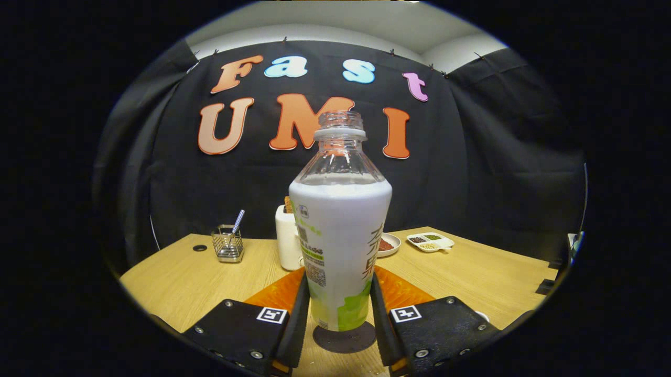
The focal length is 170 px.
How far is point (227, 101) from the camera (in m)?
0.53
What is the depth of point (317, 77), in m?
0.62
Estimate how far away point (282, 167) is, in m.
0.61
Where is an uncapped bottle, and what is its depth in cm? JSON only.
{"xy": [339, 246], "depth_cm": 8.5}
